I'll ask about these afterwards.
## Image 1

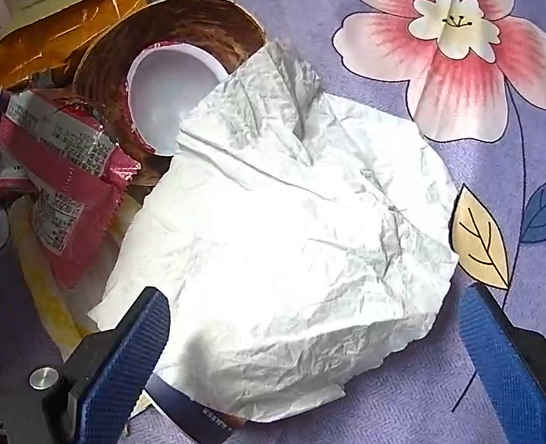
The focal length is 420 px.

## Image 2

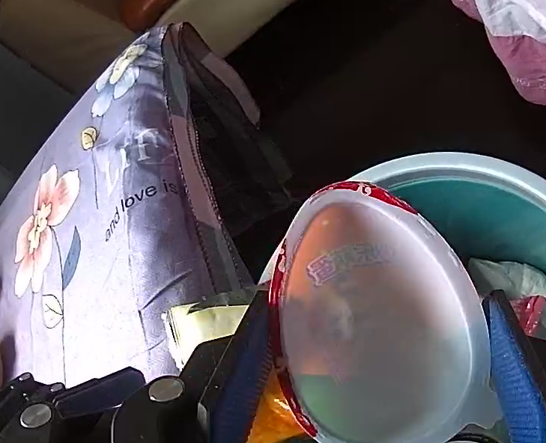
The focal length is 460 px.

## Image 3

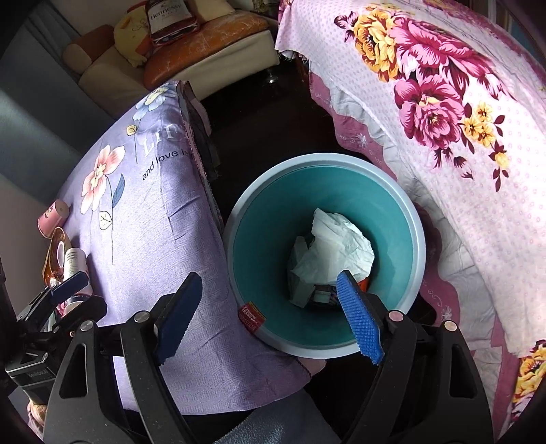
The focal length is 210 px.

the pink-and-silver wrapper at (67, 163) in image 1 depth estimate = 16.6 cm.
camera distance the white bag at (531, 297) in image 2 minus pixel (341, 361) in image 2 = 18.2 cm.
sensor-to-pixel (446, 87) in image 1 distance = 21.6 cm.
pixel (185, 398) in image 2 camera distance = 8.1 cm.
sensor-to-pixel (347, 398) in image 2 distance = 11.1 cm.
